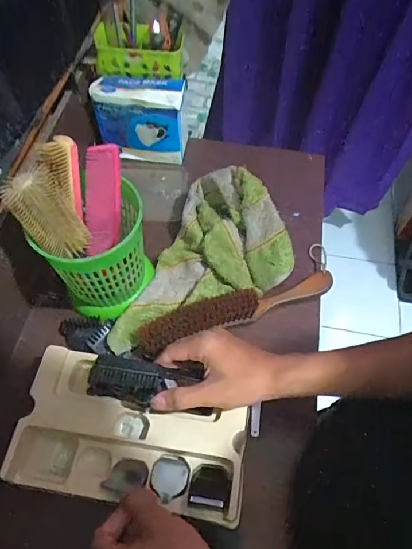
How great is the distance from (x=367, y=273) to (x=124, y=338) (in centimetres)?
126.2

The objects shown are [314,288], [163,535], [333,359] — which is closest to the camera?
[163,535]

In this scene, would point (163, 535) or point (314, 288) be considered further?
point (314, 288)

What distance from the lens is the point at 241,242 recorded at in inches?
21.46

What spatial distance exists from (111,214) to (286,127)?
744mm

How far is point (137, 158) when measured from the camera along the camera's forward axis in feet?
2.171

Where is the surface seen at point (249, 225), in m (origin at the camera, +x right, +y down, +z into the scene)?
(0.057, -0.065, 0.540)

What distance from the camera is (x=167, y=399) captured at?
384 millimetres

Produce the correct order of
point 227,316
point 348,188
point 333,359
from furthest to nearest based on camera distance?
1. point 348,188
2. point 227,316
3. point 333,359

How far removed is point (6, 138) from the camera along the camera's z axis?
0.393 metres

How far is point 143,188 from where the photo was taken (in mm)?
649

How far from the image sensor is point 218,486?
15.93 inches

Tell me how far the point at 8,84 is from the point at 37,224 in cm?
13.2

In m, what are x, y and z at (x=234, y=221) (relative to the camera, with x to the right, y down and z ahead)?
(0.039, -0.071, 0.553)

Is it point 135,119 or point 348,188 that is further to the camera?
point 348,188

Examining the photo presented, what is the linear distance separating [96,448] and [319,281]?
0.337 meters

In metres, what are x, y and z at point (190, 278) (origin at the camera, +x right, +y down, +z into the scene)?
(-0.020, 0.005, 0.550)

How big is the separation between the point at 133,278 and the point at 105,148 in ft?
0.497

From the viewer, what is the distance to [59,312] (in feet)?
1.749

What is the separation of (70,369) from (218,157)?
17.61 inches

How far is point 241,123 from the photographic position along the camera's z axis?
1.217 meters

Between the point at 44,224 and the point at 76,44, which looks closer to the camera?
the point at 44,224

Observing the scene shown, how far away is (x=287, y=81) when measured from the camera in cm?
86.1
